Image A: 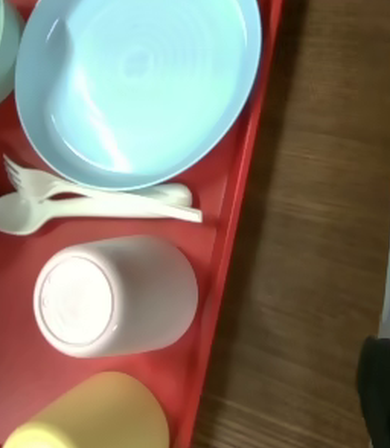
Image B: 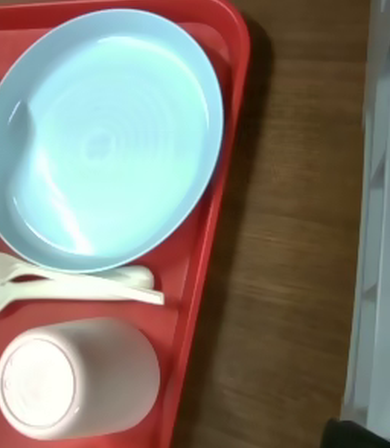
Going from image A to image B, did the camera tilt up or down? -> Up.
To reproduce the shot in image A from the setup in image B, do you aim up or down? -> Down.
